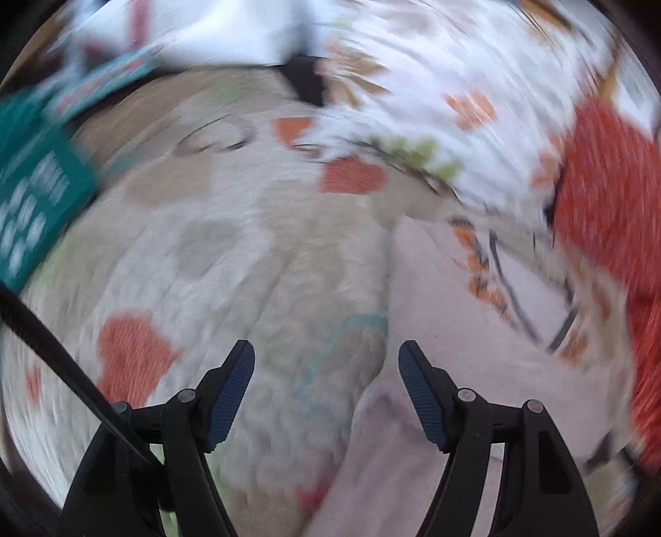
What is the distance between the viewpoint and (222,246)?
8.21 inches

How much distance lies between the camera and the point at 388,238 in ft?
0.84

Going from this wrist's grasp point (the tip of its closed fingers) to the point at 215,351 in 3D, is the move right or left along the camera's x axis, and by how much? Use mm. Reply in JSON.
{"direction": "left", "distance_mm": 79}

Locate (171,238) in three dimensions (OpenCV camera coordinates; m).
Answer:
(-0.144, -0.035, 0.202)

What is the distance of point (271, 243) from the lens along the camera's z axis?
0.22m

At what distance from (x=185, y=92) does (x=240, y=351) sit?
0.47m

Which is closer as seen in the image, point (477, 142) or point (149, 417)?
point (149, 417)

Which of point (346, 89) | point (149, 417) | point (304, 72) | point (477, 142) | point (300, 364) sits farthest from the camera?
point (304, 72)

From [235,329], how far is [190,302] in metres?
0.04

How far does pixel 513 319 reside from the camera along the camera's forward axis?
22.5cm

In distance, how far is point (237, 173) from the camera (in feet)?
0.86

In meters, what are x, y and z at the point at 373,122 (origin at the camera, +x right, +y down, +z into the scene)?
(0.065, -0.214, 0.300)

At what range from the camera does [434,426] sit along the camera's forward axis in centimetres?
6.6

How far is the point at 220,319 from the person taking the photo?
176mm

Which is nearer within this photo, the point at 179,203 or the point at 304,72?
the point at 179,203

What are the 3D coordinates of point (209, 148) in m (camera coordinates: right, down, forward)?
(-0.154, -0.168, 0.277)

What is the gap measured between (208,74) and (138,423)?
0.55 m

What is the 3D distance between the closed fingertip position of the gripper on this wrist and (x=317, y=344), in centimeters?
5.9

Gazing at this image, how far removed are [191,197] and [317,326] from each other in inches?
7.32

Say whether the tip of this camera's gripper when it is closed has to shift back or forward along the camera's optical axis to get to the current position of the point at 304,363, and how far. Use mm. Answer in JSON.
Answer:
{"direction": "forward", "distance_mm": 46}

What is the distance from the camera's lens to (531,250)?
0.29 meters

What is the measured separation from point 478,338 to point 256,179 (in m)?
0.29

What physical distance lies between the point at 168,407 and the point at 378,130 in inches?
14.26

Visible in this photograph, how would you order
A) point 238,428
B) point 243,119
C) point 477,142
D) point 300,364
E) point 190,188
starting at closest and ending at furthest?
1. point 238,428
2. point 300,364
3. point 190,188
4. point 477,142
5. point 243,119

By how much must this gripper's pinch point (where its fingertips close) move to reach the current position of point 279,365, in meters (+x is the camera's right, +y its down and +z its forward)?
(-0.033, 0.028, 0.041)

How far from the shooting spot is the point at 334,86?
0.30 metres

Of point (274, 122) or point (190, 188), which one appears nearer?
point (190, 188)
